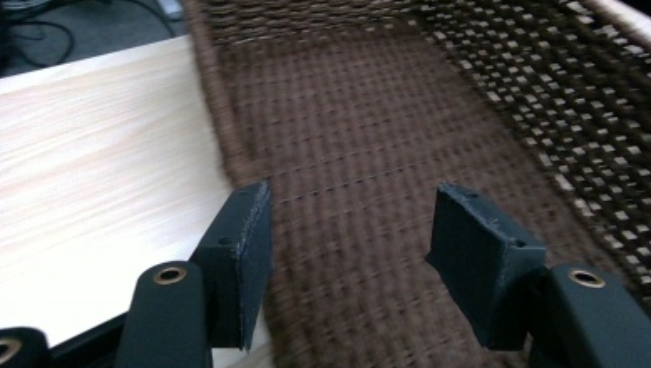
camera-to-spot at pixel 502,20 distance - 319 millimeters.
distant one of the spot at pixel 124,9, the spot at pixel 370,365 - The spot at pixel 124,9.
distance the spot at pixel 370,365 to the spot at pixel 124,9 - 1889 millimeters.
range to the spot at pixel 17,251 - 229 millimeters.
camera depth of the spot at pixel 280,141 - 296 millimeters.
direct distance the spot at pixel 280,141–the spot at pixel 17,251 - 191 millimeters.
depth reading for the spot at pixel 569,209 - 280 millimeters.
